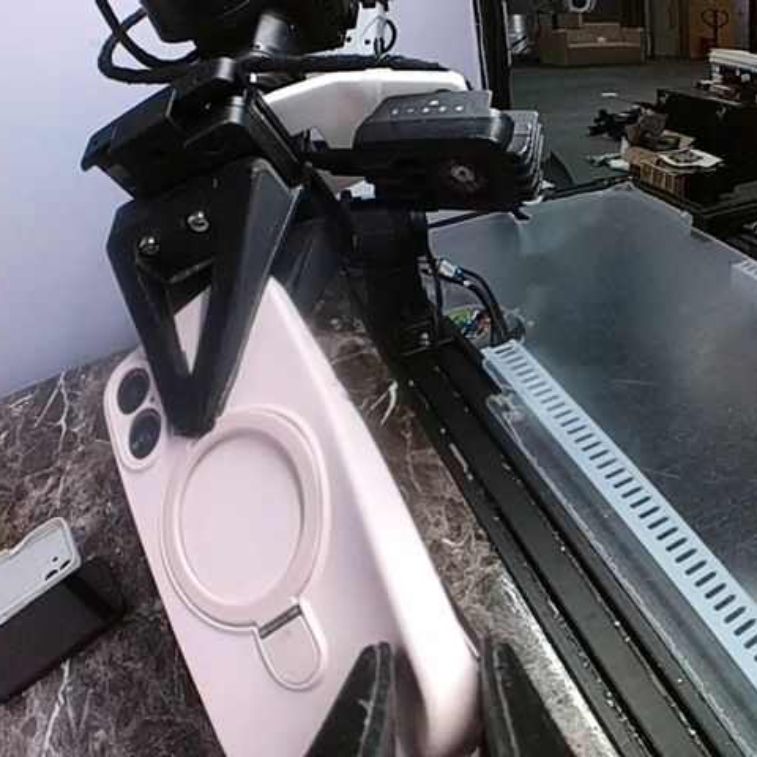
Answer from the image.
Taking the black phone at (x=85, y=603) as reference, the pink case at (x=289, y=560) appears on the right side in the photo.
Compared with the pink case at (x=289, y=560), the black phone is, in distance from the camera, farther.
